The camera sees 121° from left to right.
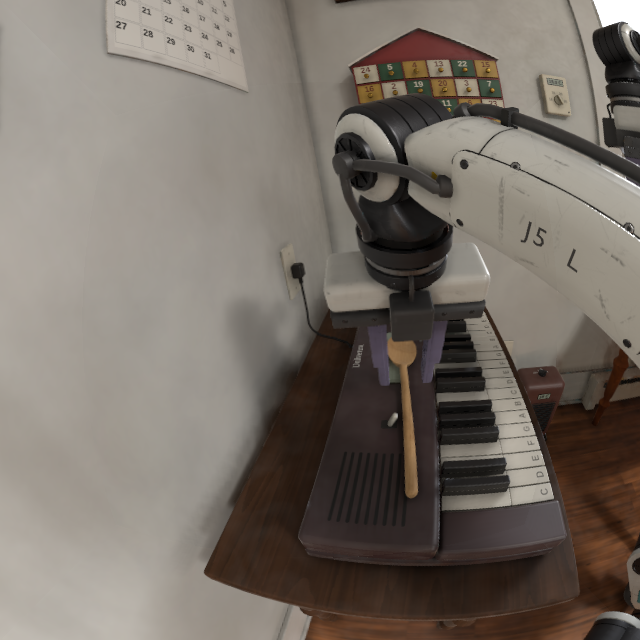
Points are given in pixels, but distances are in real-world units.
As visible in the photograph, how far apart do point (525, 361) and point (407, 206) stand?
48.90 inches

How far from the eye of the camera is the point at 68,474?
0.547 feet

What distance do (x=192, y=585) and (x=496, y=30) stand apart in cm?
150.7

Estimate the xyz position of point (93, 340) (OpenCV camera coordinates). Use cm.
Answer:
(-20.0, 1.8, 21.5)

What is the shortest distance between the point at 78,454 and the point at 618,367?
4.909 ft

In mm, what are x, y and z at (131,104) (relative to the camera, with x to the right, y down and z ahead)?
(-206, -236, 226)

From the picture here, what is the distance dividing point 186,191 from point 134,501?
1.200 ft

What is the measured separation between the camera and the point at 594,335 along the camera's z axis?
92.1 cm

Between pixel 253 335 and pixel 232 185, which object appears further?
pixel 253 335

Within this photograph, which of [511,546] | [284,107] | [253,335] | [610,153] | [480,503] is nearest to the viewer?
[610,153]

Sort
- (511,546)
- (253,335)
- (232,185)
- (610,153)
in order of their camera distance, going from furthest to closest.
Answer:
(253,335), (232,185), (511,546), (610,153)

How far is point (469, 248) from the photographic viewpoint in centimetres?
22.0

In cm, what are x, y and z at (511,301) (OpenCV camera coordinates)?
(71.5, -6.9, 97.3)

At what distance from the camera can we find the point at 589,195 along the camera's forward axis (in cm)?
6.5

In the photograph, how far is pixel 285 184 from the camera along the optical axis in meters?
0.657

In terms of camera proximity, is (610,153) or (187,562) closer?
(610,153)

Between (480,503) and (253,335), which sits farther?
(253,335)

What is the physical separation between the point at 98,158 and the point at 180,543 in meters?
0.436

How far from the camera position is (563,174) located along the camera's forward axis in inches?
2.80

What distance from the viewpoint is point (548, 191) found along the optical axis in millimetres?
76

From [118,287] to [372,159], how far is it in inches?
9.83

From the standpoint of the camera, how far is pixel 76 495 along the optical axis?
16.8 cm

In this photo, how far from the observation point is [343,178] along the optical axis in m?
0.150
